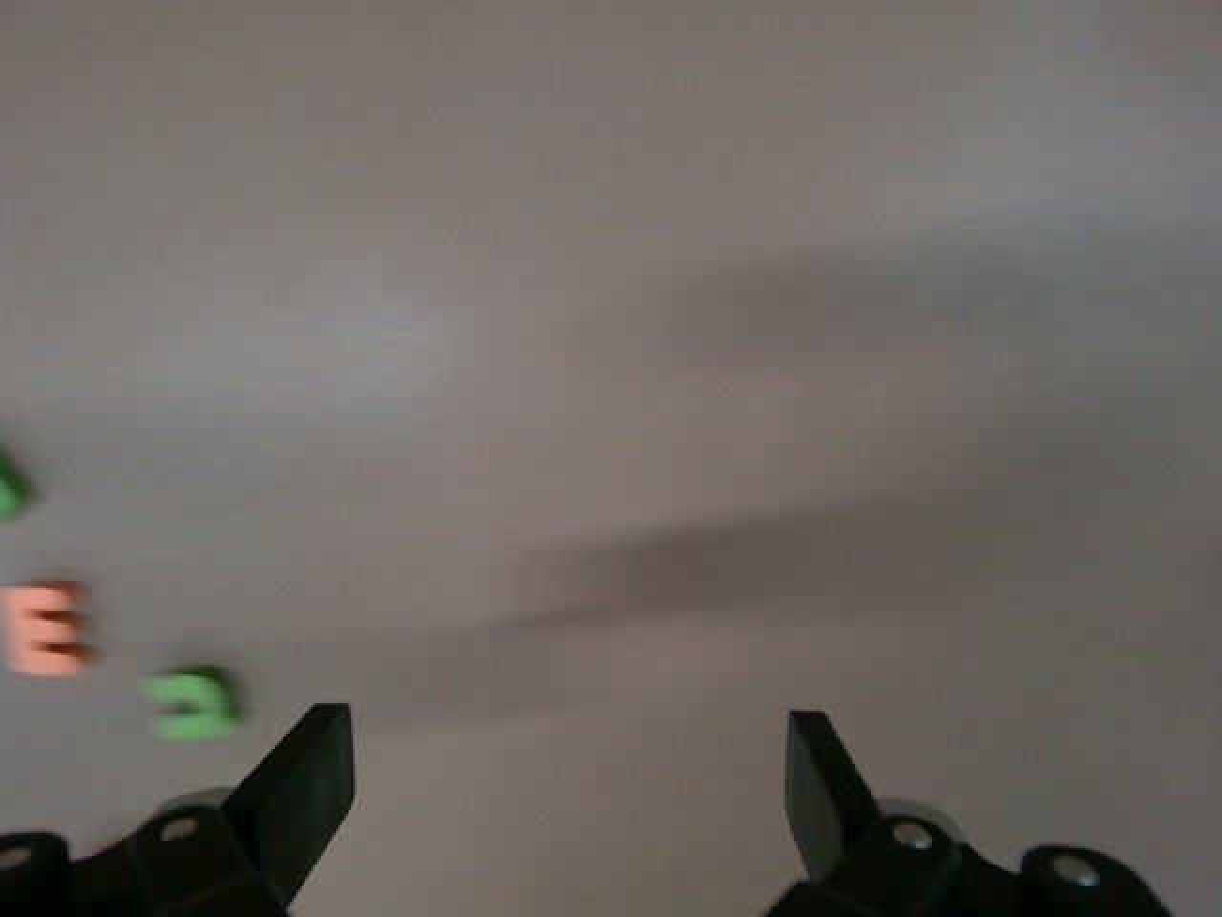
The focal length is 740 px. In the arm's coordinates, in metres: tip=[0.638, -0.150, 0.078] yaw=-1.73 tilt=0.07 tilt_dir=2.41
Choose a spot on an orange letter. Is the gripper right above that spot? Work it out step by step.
Orange letter: at (44, 625)
Going straight down, the gripper lands at: (596, 614)
Offset right in the picture ≈ -0.190 m
Offset up in the picture ≈ -0.002 m
Picture right, in the arm's axes = (cos(yaw), sin(yaw)) = (cos(-1.73), sin(-1.73)) = (-0.159, -0.987)
Picture up, in the arm's axes = (-sin(yaw), cos(yaw)) = (0.987, -0.159)
Move = offset right × picture right + offset up × picture up = -0.190 × (-0.159, -0.987) + (-0.002) × (0.987, -0.159) = (0.028, 0.188) m
Goal = tip + move = (0.638, -0.150) + (0.028, 0.188) = (0.666, 0.038) m
Length of the move = √(0.028² + 0.188²) = 0.190 m
Lined up (within 0.02 m)? 0.190 ≥ 0.02, so no
